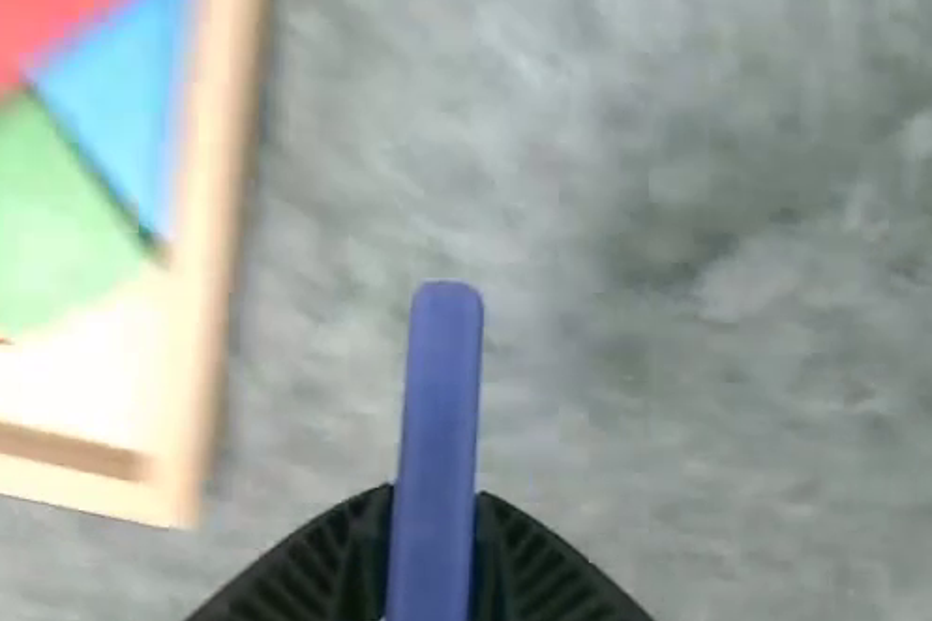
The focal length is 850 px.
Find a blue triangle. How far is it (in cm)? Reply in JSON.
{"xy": [113, 83], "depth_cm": 15.1}
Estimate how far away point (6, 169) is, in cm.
15.7
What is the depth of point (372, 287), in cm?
17.4
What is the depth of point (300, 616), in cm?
9.9
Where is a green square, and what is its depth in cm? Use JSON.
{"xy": [32, 237], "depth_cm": 16.2}
